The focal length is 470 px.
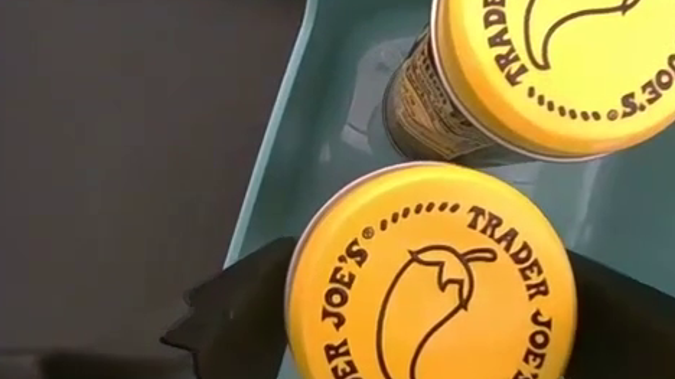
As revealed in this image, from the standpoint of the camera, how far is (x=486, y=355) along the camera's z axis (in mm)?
70

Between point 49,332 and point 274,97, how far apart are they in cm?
12.0

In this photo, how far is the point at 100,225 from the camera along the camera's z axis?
0.181 metres

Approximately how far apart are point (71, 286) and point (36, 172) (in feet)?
0.144

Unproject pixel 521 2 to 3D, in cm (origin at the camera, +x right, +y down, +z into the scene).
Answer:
(2.7, -2.8, 6.7)

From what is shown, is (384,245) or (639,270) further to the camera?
(639,270)

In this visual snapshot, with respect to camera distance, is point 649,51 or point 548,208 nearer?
point 649,51

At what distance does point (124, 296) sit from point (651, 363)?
0.171m

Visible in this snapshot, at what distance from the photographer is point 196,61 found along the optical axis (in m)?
0.179

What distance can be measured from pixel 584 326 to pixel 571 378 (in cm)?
1.4

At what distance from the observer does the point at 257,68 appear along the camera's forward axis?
17.9cm

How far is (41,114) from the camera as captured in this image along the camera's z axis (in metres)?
0.179

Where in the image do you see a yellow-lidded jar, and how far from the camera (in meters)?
[431,301], 0.069 meters

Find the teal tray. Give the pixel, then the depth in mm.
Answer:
(664, 224), 157 mm

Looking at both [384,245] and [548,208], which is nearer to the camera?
[384,245]

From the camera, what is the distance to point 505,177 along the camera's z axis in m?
0.178

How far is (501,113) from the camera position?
0.067 m

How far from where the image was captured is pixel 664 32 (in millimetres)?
67

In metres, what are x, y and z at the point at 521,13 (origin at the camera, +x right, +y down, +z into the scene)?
(0.027, -0.026, 0.067)
